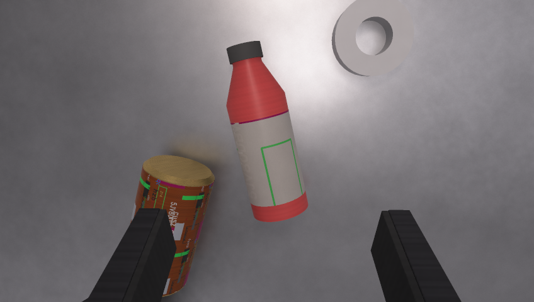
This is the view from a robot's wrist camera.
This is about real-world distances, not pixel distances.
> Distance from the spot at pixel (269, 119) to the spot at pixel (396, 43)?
13 cm
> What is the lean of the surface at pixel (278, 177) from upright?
77°
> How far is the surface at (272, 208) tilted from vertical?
81°
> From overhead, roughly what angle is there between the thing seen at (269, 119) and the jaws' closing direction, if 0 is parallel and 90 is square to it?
77°
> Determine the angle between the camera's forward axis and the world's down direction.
13°
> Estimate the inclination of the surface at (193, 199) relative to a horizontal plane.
43°
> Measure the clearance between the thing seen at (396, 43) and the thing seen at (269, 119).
6 cm
